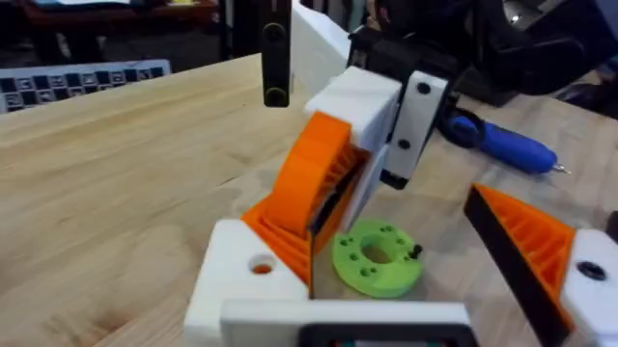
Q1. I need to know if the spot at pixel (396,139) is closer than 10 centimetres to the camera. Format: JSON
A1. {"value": false}

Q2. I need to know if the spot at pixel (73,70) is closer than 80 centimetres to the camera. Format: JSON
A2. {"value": false}

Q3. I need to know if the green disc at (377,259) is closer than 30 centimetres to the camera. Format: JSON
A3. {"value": false}

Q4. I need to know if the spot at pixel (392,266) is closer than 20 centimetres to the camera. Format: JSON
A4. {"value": false}

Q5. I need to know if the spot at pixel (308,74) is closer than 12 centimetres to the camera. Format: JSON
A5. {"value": false}

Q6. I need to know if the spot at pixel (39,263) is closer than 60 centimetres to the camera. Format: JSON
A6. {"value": true}

